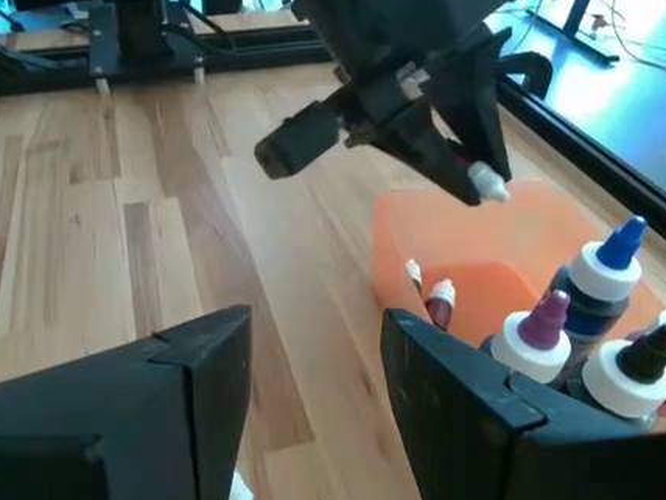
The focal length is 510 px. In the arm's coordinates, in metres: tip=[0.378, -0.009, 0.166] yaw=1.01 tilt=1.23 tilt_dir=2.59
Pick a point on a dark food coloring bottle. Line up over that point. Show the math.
Dark food coloring bottle: pixel (620, 382)
Going straight down, the gripper lands: below the picture
Offset right in the picture ≈ 0.118 m
Offset up in the picture ≈ 0.041 m
Picture right, in the arm's axes = (cos(yaw), sin(yaw)) = (cos(1.01), sin(1.01)) = (0.532, 0.847)
Picture up, in the arm's axes = (-sin(yaw), cos(yaw)) = (-0.847, 0.532)
Move = offset right × picture right + offset up × picture up = 0.118 × (0.532, 0.847) + 0.041 × (-0.847, 0.532) = (0.028, 0.122) m
Target = tip + move = (0.378, -0.009) + (0.028, 0.122) = (0.406, 0.113) m
Length of the move = √(0.028² + 0.122²) = 0.125 m
Already lined up (within 0.02 m)? 0.125 ≥ 0.02, so no
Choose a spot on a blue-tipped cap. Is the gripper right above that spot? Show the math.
Blue-tipped cap: pixel (616, 253)
Going straight down, the gripper lands: below the picture
Offset right in the picture ≈ 0.142 m
Offset up in the picture ≈ 0.101 m
Picture right, in the arm's axes = (cos(yaw), sin(yaw)) = (cos(1.01), sin(1.01)) = (0.532, 0.847)
Picture up, in the arm's axes = (-sin(yaw), cos(yaw)) = (-0.847, 0.532)
Move = offset right × picture right + offset up × picture up = 0.142 × (0.532, 0.847) + 0.101 × (-0.847, 0.532) = (-0.010, 0.174) m
Target = tip + move = (0.378, -0.009) + (-0.010, 0.174) = (0.368, 0.165) m
Length of the move = √((-0.010)² + 0.174²) = 0.174 m
Lined up (within 0.02 m)? 0.174 ≥ 0.02, so no
